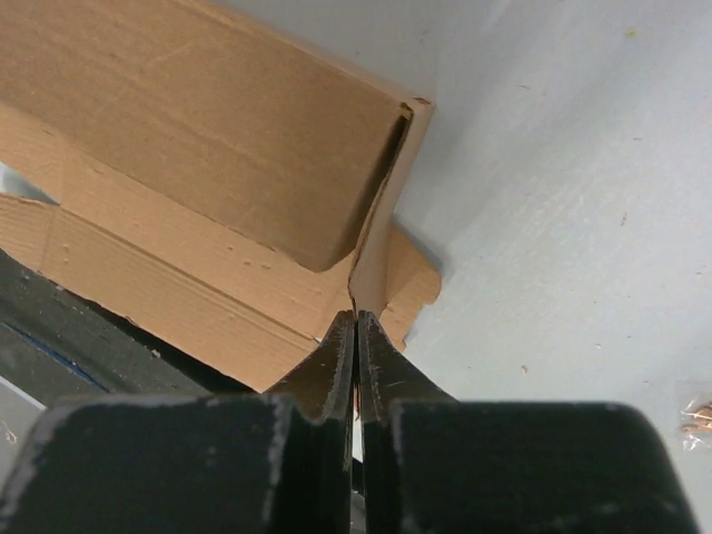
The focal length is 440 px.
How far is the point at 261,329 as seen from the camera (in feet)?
0.841

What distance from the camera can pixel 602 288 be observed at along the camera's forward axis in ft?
0.658

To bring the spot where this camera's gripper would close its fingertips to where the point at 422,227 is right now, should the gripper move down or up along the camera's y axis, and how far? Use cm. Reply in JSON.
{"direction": "up", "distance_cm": 3.7}

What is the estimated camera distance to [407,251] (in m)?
0.214

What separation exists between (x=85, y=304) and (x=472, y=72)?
27.2cm

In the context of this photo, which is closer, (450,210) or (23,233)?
(450,210)

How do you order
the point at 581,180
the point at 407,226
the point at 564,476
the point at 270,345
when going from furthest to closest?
the point at 270,345
the point at 407,226
the point at 581,180
the point at 564,476

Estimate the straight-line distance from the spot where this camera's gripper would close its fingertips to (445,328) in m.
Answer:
0.093

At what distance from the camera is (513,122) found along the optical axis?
0.599ft

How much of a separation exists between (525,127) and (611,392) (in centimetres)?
14.1

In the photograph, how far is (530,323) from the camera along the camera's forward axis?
21.6 centimetres

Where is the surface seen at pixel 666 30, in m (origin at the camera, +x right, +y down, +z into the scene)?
(0.112, -0.088, 0.158)

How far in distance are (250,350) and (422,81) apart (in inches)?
6.99

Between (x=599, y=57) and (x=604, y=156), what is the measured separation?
1.51 inches

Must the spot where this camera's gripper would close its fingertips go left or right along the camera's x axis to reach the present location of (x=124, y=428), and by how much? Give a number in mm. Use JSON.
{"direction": "left", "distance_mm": 17}

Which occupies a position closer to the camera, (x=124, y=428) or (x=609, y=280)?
(x=124, y=428)

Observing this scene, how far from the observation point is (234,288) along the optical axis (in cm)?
24.9

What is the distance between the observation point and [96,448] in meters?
0.031

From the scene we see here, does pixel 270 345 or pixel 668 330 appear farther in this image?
pixel 270 345

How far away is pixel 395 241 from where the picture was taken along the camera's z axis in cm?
21.3

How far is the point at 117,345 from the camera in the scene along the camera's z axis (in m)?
0.292

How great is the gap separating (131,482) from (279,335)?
0.750 ft

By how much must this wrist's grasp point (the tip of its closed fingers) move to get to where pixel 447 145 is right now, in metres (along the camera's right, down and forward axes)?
(0.040, -0.072, 0.043)

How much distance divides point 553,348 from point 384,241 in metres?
0.103

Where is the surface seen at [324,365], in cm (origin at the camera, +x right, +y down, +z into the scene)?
(-0.8, 2.1, 9.4)

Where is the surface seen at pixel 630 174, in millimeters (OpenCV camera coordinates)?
(112, -40, 179)

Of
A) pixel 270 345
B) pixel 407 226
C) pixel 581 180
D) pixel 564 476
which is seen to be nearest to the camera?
pixel 564 476
